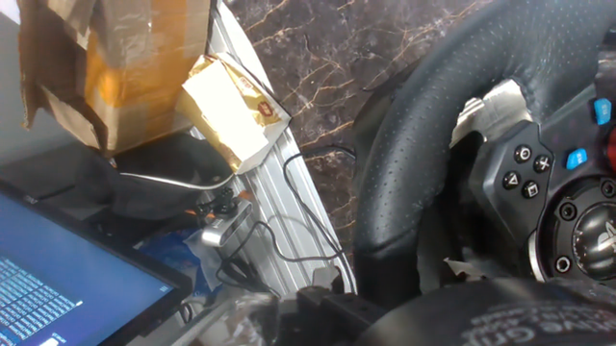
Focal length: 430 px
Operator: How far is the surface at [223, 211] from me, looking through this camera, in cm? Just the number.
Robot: 53.9
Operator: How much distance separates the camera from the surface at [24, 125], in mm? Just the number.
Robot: 500
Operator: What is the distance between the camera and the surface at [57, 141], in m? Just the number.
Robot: 0.811
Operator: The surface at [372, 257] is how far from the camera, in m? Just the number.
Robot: 0.195
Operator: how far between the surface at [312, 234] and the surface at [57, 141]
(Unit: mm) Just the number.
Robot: 550
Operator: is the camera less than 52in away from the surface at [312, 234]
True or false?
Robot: true
